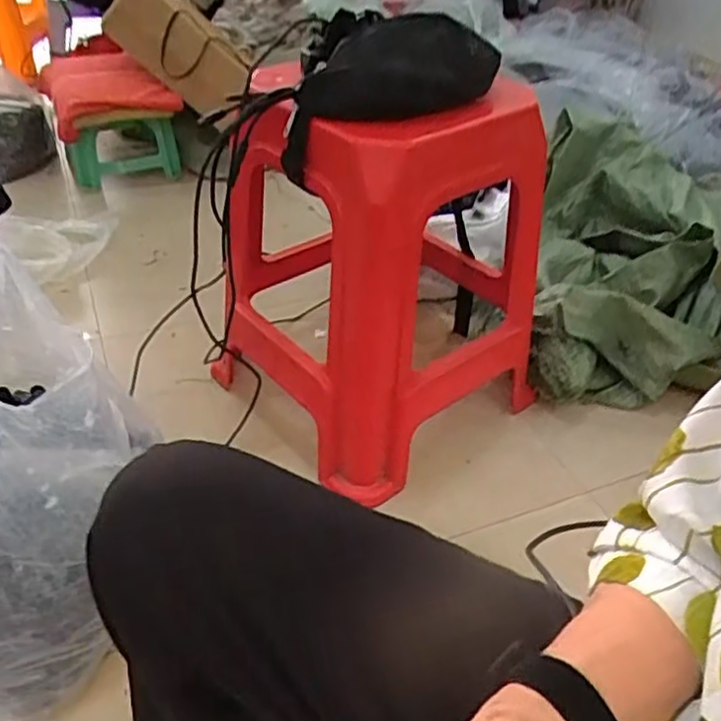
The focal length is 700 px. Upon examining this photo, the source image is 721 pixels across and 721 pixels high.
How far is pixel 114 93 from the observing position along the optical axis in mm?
1388

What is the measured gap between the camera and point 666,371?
1.095 m

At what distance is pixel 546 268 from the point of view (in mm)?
1230

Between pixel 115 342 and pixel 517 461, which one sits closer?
pixel 517 461

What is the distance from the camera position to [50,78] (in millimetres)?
1606

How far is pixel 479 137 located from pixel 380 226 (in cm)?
15.1

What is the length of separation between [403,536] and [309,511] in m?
0.058

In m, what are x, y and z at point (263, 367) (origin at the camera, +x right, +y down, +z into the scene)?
(-0.145, 0.011, 1.041)

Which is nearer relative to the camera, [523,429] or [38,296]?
[38,296]

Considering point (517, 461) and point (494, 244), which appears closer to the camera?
point (517, 461)

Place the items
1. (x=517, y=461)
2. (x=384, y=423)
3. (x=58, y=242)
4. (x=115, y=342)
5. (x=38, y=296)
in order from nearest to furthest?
(x=38, y=296) → (x=384, y=423) → (x=517, y=461) → (x=115, y=342) → (x=58, y=242)

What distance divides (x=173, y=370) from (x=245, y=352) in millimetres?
207

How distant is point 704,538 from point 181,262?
117.5cm

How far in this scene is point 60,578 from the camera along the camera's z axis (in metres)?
0.672

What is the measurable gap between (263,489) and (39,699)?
19.49 inches

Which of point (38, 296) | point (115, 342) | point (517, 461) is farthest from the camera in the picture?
point (115, 342)

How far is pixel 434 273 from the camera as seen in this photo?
126.4 cm

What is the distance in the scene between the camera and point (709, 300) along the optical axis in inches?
47.09

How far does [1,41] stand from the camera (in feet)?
8.094

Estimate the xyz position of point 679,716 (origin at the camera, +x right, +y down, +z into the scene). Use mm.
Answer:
(138, 155, 302)

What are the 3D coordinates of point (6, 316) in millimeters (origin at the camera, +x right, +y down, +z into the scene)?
(-359, -45, 707)

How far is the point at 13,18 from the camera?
2.285m

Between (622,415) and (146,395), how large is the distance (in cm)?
75.4
